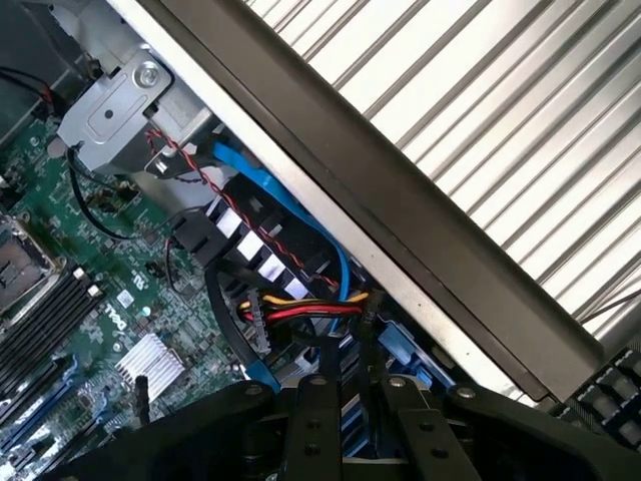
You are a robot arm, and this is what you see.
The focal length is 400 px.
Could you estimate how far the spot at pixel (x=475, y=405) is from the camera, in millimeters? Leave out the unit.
98

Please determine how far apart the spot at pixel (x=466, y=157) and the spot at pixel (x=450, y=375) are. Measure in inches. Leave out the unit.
8.7

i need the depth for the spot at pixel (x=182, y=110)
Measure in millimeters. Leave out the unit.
261

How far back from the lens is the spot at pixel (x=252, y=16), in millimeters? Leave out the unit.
188

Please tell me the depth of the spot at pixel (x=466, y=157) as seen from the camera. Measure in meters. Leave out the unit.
0.341

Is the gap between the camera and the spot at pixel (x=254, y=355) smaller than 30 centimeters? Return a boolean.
true

